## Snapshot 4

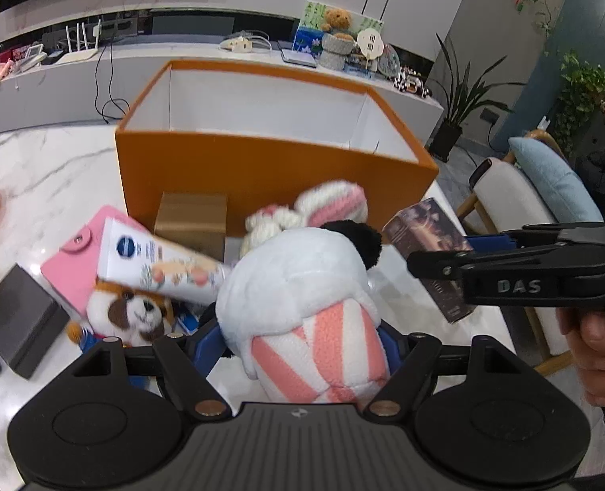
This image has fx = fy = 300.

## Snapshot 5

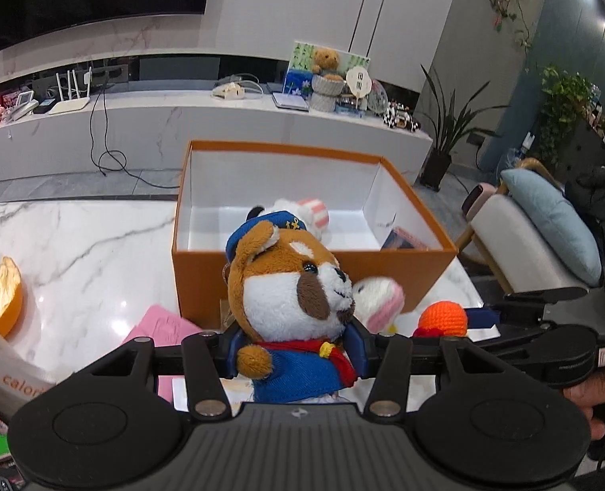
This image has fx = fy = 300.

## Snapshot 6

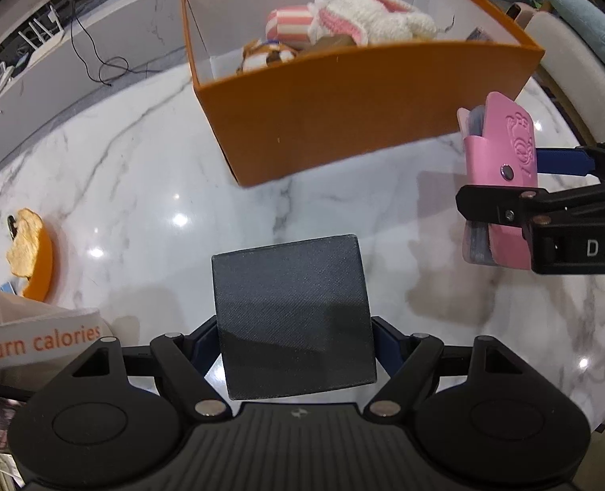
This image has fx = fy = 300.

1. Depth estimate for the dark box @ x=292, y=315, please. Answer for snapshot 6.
roughly 0.120 meters
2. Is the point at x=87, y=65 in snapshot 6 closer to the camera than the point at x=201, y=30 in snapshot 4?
yes
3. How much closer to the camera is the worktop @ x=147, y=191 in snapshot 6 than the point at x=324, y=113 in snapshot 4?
0.149 meters
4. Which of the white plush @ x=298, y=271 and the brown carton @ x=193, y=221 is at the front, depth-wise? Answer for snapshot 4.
the white plush
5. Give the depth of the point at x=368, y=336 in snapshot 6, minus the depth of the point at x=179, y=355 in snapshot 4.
0.035 meters
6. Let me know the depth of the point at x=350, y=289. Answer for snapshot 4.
roughly 0.110 meters
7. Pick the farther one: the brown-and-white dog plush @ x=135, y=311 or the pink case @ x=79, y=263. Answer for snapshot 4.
the pink case
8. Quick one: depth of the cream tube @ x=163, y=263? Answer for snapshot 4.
roughly 0.183 meters
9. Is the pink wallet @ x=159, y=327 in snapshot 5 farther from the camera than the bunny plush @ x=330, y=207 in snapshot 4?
yes
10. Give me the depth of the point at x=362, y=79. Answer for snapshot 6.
roughly 0.155 meters
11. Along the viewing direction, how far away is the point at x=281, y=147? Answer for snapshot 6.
roughly 0.199 meters
